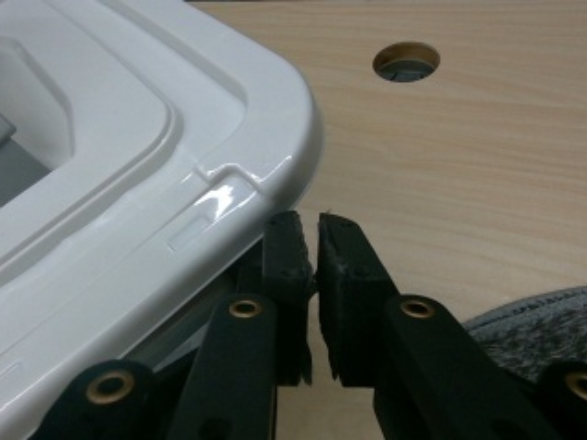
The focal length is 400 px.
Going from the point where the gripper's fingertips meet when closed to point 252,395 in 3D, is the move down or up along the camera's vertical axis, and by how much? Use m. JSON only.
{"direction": "down", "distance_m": 0.017}

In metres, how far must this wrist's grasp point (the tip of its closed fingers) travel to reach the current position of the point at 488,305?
0.136

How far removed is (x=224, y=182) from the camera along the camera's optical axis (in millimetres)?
102

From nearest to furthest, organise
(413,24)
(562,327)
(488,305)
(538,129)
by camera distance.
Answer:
(562,327)
(488,305)
(538,129)
(413,24)

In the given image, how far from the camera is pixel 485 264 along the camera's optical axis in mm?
216

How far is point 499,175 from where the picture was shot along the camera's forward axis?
0.244 meters

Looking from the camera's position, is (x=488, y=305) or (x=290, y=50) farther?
(x=290, y=50)

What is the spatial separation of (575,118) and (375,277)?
9.96 inches

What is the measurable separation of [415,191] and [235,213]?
178 millimetres

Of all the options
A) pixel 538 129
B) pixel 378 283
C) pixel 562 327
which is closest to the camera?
pixel 378 283

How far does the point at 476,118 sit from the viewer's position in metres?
0.271

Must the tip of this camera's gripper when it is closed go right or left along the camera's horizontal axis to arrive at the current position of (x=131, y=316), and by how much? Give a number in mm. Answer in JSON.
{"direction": "left", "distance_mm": 37}

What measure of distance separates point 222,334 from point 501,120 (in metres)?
0.264

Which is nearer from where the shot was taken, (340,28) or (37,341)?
(37,341)

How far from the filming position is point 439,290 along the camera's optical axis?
0.212 metres

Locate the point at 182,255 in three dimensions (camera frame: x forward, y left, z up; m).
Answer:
(0.089, 0.025, -0.008)

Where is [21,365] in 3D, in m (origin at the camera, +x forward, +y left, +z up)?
(0.079, 0.056, -0.030)

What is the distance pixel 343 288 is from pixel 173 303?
3.8cm

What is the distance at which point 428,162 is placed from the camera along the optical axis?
0.848 ft

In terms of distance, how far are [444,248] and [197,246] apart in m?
0.171

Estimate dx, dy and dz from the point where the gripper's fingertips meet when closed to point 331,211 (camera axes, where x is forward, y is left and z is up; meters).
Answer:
(0.138, -0.020, 0.012)

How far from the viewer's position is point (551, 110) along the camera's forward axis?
26.3 centimetres

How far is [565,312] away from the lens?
0.180 meters

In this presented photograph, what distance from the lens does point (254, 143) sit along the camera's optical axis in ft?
0.360

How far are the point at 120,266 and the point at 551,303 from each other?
0.616 feet

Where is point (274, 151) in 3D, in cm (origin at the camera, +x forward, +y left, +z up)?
(10.7, 0.5, 1.8)

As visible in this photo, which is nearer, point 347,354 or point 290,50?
point 347,354
